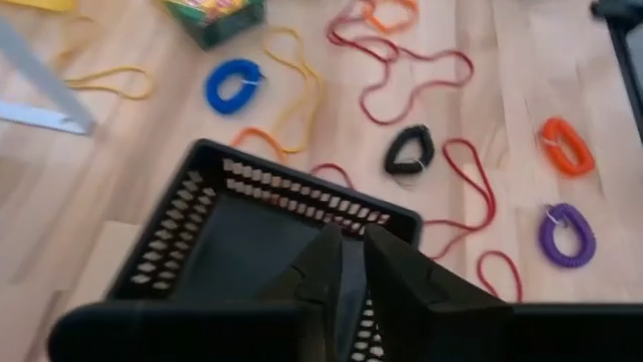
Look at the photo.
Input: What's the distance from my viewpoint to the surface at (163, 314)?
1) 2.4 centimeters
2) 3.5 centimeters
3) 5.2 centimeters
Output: 2)
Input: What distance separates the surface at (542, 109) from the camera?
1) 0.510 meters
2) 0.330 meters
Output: 2)
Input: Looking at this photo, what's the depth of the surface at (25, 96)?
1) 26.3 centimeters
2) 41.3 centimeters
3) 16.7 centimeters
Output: 1)
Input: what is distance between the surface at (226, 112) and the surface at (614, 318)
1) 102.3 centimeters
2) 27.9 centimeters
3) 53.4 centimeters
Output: 2)
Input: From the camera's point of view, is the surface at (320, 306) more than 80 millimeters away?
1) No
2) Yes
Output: 1)
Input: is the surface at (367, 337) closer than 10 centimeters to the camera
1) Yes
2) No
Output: 2)
